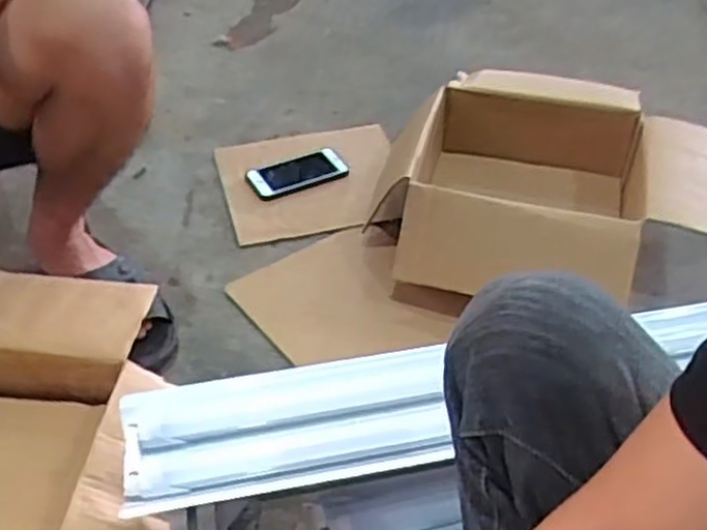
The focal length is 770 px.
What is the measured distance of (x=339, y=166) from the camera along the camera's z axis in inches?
51.00

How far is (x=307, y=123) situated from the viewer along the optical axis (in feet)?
4.612

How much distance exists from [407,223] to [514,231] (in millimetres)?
140

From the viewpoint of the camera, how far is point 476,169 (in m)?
1.284

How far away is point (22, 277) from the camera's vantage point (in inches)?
36.11

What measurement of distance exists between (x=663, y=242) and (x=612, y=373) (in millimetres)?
705

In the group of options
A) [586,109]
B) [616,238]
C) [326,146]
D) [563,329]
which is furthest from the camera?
[326,146]

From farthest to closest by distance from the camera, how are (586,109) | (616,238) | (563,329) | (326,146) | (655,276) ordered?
1. (326,146)
2. (586,109)
3. (655,276)
4. (616,238)
5. (563,329)

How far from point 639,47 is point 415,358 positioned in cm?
112.6

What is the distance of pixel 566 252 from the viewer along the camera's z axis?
995 millimetres

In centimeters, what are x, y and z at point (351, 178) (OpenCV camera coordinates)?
(-0.3, -14.4, 127.8)

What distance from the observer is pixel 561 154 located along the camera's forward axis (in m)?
1.233

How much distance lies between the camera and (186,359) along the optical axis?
991 mm

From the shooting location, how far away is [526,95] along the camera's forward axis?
1.229 metres

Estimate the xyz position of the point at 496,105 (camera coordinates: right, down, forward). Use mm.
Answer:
(230, -258, 1234)

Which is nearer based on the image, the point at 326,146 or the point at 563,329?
the point at 563,329

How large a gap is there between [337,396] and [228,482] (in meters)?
0.122

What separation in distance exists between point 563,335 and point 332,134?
968 millimetres

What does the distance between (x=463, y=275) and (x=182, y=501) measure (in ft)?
1.655

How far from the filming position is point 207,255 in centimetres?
113.2

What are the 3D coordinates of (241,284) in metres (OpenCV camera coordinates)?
(-0.157, 0.027, 1.087)

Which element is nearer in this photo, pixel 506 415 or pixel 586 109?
pixel 506 415

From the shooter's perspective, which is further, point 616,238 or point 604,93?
point 604,93
